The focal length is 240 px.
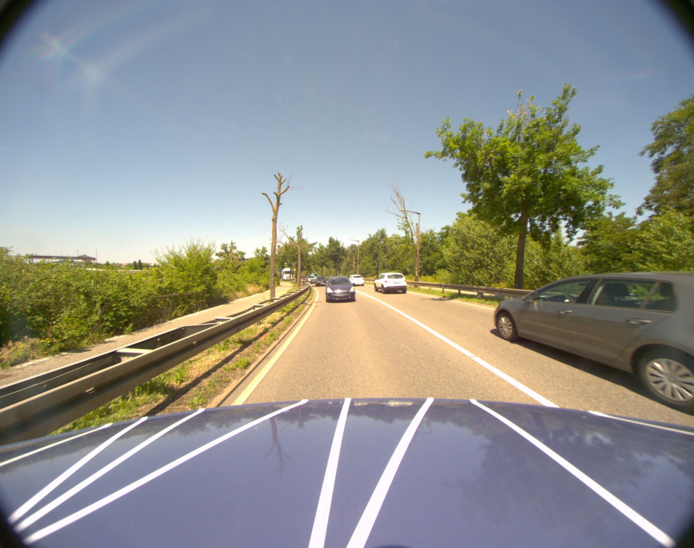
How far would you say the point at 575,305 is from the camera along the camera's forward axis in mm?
3716

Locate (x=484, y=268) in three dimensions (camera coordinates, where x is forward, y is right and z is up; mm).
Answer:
(21782, 12167, 717)

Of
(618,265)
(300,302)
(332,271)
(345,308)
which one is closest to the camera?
(345,308)

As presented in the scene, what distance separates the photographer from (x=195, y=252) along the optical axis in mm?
10300

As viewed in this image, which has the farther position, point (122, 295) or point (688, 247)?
point (688, 247)

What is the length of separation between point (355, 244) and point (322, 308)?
67966 mm

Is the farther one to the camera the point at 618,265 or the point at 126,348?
the point at 618,265

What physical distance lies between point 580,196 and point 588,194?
507 millimetres

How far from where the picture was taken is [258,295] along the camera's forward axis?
18086 millimetres

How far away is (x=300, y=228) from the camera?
42.1 m

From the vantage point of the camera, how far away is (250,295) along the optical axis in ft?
53.6

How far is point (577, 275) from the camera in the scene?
48.0 feet

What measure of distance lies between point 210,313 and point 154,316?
250cm

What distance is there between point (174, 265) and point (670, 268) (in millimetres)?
22074

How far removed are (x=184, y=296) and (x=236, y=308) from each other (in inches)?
98.7

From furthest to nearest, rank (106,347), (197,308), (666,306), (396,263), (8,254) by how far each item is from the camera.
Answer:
(396,263) > (197,308) > (8,254) > (106,347) > (666,306)

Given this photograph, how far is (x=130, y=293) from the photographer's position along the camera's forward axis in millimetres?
6081

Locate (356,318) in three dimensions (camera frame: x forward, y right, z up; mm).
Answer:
(9168, 293, -1557)

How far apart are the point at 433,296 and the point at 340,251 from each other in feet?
134

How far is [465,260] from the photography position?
72.6 feet

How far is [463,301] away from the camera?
12290 mm

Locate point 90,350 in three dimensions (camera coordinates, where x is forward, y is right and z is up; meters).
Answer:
(4.59, -4.85, -1.38)

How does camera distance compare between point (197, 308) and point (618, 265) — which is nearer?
point (197, 308)
